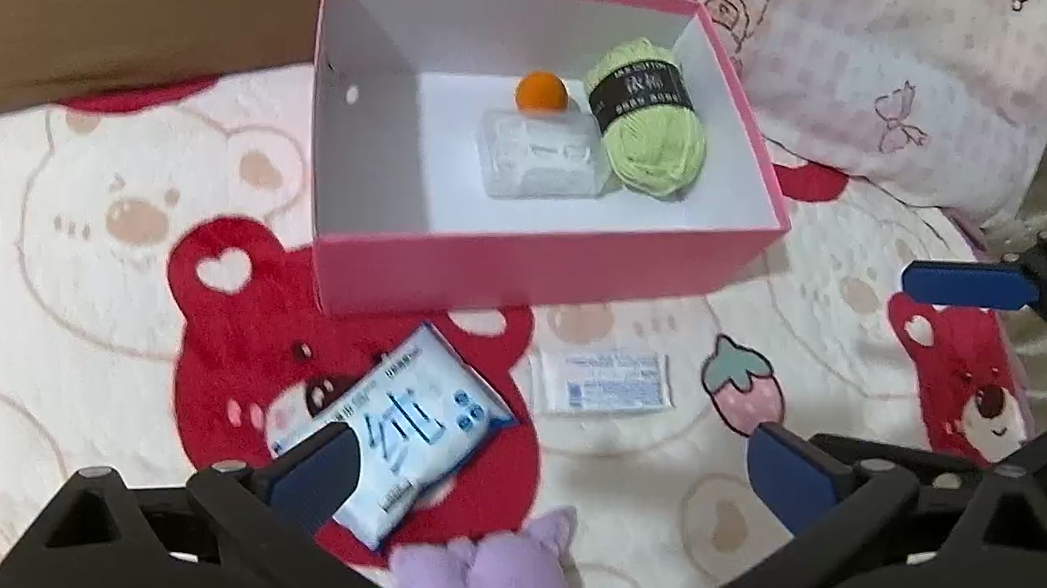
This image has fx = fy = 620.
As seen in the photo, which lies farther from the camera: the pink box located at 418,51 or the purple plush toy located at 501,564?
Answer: The pink box sits farther back.
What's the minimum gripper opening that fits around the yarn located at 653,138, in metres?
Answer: Approximately 0.068 m.
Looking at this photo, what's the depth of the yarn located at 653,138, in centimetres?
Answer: 42.3 cm or so.
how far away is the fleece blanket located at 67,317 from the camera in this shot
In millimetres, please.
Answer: Around 314 mm.
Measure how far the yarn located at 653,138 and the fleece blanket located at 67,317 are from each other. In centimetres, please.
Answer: ~42.0 cm
